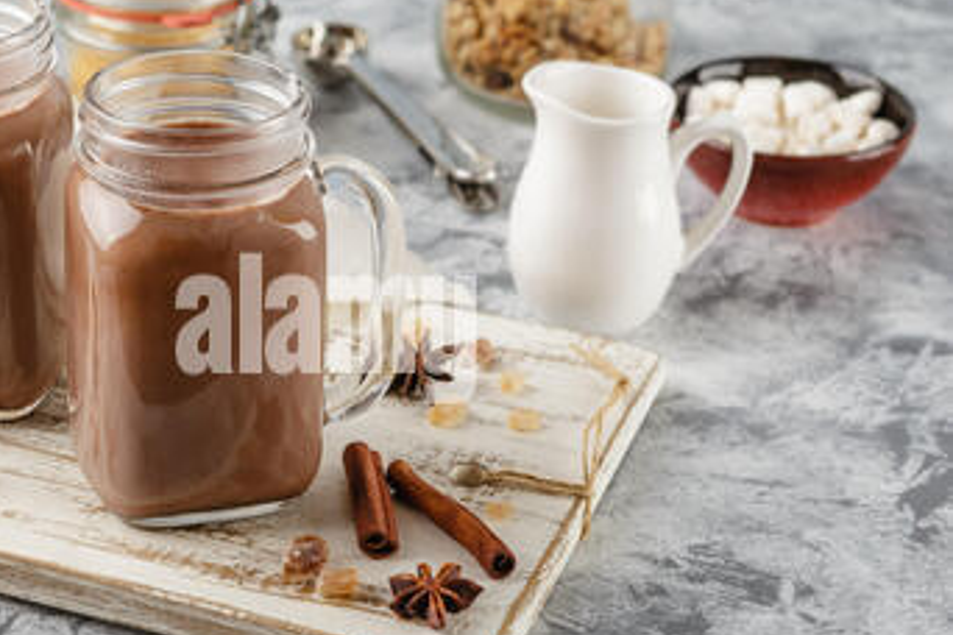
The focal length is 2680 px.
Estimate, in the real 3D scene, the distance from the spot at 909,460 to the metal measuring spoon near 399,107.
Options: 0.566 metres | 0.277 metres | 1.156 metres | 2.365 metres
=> 0.277 metres
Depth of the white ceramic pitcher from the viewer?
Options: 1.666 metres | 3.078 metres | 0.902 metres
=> 0.902 metres
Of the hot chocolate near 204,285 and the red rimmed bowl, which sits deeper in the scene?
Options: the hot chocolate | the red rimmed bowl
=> the red rimmed bowl
